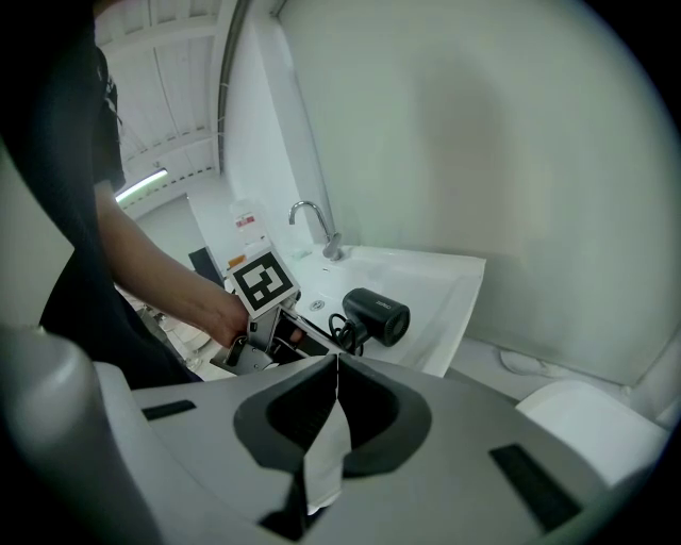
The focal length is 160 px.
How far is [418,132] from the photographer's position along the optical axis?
0.363 metres

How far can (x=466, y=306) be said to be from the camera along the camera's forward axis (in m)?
0.256

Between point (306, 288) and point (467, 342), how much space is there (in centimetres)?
72.1

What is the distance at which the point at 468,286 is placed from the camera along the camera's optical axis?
0.982 ft

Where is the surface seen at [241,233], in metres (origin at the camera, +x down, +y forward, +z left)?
(-0.399, 1.463, 1.022)

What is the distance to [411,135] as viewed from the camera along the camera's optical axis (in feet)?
1.260

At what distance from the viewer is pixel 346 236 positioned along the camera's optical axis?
87.0 centimetres

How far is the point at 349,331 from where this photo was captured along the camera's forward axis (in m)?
0.235

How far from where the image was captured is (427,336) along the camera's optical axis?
0.245 m

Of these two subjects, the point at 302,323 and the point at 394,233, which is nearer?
the point at 302,323

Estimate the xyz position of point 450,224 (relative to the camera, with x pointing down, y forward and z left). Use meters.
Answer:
(-0.151, 0.433, -0.339)

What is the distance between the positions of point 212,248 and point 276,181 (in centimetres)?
411.5

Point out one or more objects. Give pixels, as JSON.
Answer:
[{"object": "dryer", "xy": [378, 317]}]

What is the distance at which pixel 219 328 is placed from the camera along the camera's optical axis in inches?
6.84

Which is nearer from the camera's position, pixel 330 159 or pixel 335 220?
pixel 330 159

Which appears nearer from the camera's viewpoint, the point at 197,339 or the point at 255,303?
the point at 255,303

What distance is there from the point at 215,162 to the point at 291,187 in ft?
12.137

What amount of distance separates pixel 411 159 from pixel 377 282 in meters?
0.409
